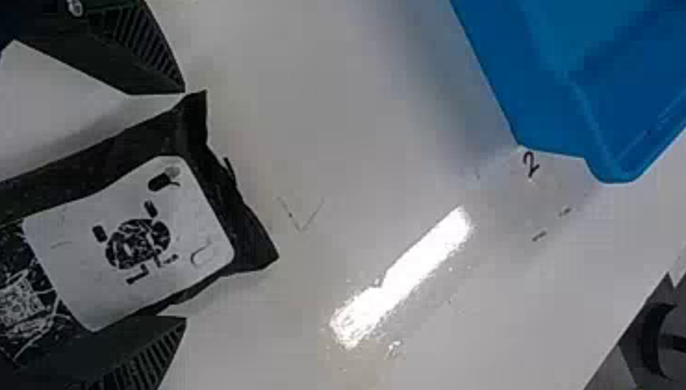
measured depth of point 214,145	21cm
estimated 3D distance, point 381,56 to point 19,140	20cm
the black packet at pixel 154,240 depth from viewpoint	16cm
